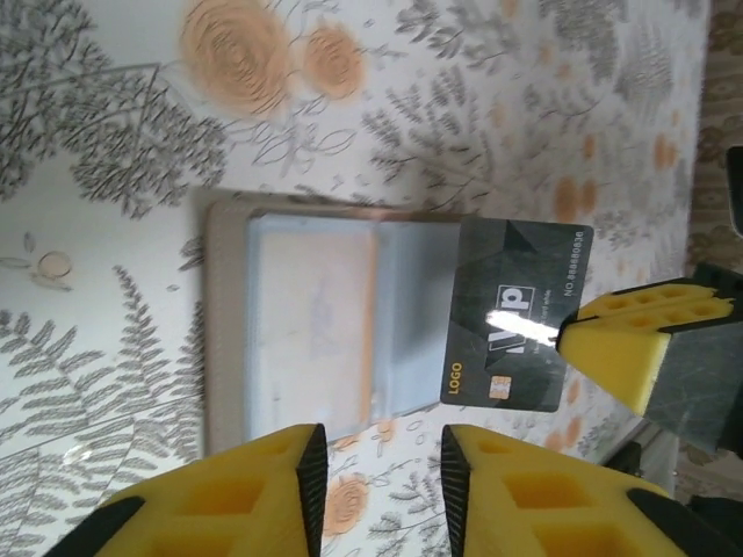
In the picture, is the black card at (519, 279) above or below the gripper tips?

Above.

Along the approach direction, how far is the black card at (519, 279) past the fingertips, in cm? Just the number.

9.8

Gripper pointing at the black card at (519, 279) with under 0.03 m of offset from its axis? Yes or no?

No.

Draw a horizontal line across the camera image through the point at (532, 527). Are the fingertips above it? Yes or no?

Yes.

